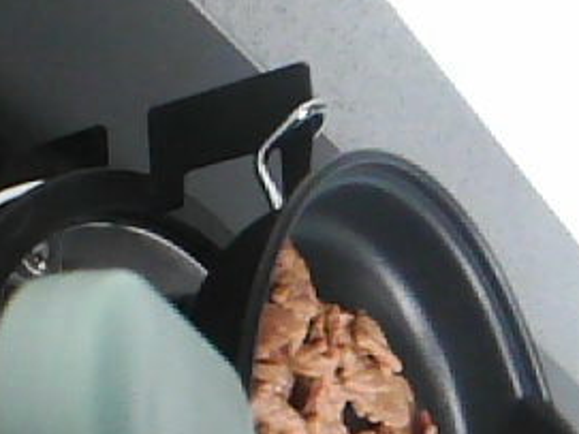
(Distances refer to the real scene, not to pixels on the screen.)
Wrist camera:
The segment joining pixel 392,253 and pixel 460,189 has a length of 264 mm.
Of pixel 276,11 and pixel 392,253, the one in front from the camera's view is pixel 392,253.
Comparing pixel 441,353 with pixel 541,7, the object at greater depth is pixel 541,7.
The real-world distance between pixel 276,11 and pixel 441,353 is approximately 163 mm.
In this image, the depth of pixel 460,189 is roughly 528 mm.
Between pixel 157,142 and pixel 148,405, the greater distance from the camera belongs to pixel 157,142.
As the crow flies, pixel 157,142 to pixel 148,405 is 196 mm.
